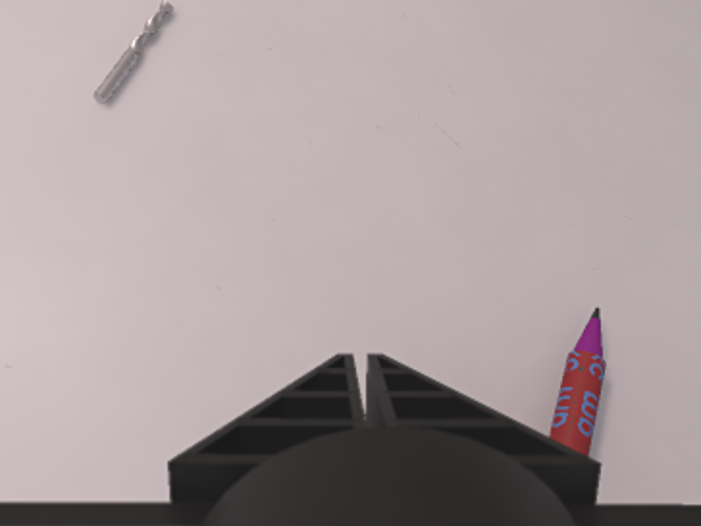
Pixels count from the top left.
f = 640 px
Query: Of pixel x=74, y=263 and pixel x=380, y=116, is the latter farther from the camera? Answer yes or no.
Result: yes
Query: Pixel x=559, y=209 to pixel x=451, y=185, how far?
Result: 54mm
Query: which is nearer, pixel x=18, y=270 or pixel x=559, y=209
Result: pixel x=18, y=270
